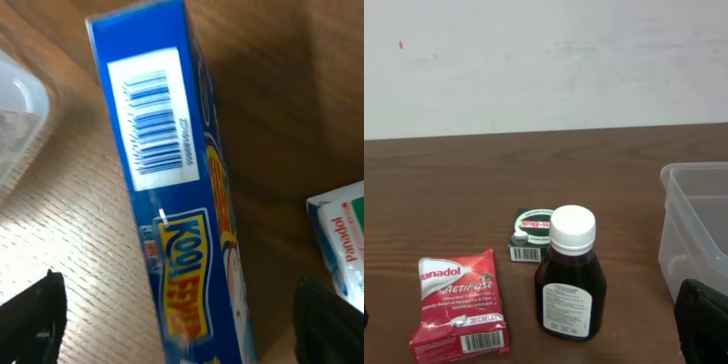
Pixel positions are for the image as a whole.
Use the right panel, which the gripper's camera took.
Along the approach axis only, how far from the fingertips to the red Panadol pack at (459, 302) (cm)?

11.4 cm forward.

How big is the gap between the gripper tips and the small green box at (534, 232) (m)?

Approximately 0.237 m.

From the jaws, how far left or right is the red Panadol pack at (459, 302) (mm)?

It comes to 40 mm to the left.

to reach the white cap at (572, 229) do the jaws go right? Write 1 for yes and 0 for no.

1

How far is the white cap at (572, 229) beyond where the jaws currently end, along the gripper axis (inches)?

Still 4.0 in.

